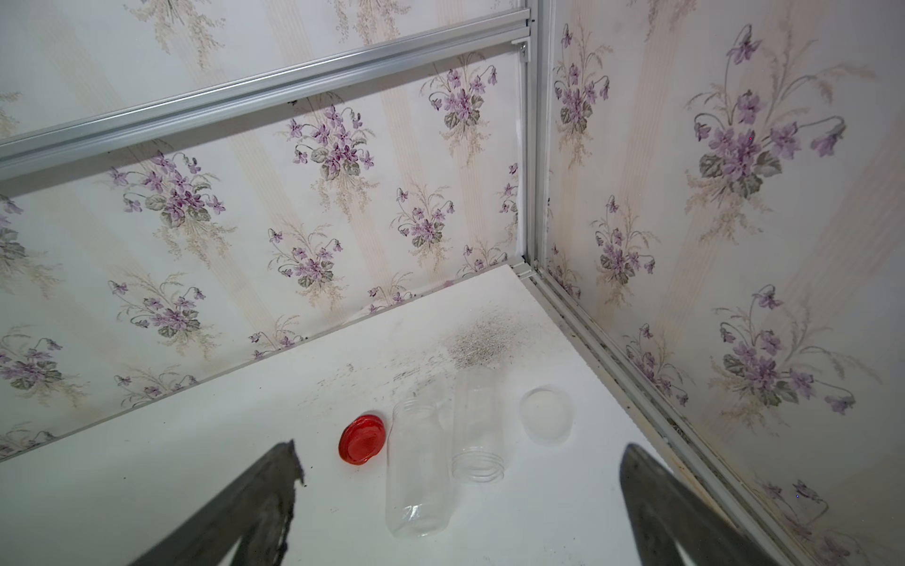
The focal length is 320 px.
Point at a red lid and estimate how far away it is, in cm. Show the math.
Pixel: (363, 439)
Edge pixels: (349, 424), (376, 455)
Apparent size = √((376 - 349)² + (455 - 424)²) = 41 px
Physical size ≈ 5.9 cm
Distance = focal length × physical size / apparent size = 320 × 5.9 / 41 = 46.0 cm
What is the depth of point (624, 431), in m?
0.410
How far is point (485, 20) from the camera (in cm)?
43.1
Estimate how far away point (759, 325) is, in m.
0.324
